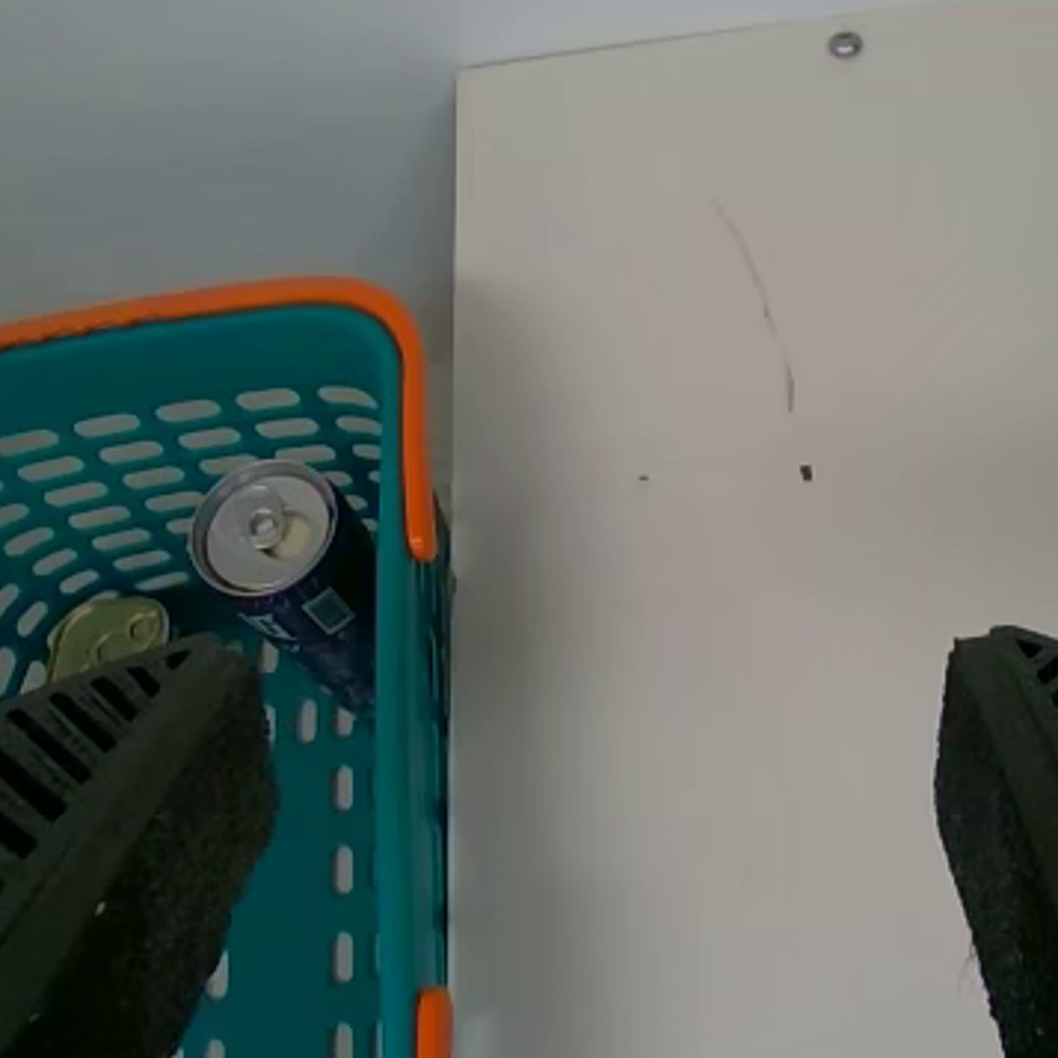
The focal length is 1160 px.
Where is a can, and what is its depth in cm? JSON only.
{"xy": [277, 546], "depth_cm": 40.6}
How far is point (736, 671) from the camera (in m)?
0.382
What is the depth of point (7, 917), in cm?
8.0
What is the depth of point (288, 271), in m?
0.611
